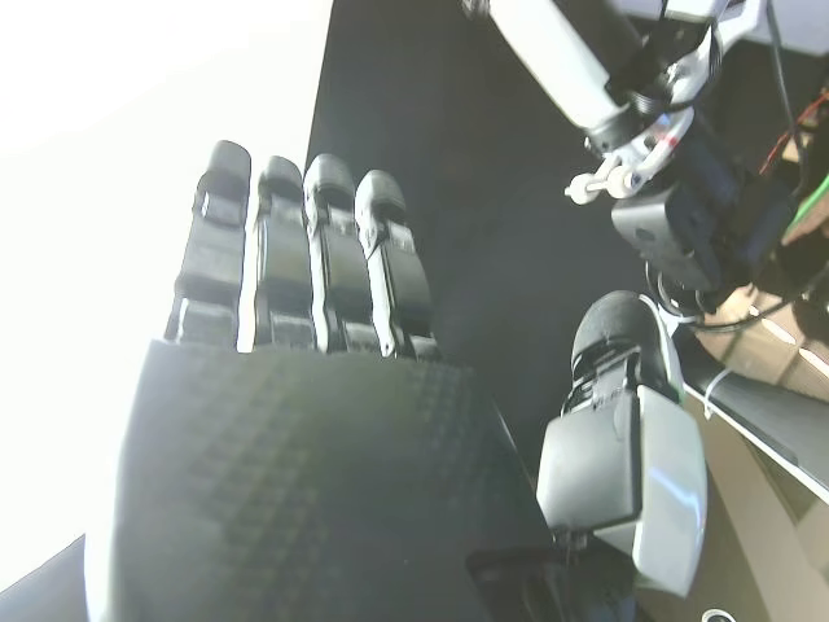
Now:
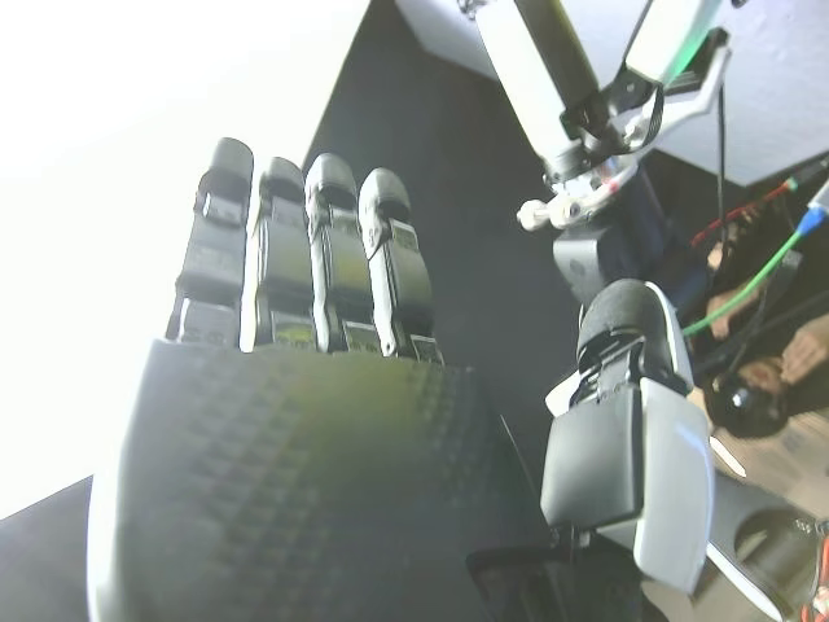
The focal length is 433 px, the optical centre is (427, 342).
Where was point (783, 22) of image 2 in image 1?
out of view
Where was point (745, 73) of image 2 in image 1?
out of view
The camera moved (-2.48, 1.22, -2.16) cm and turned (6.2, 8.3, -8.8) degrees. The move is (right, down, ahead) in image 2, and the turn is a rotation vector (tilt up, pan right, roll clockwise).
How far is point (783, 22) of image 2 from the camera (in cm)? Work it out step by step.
Match in image 1: out of view, so can't triangulate
Depth by eye: about 39.6 cm
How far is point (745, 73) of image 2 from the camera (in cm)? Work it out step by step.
Match in image 1: out of view, so can't triangulate
Depth by eye: about 51.0 cm
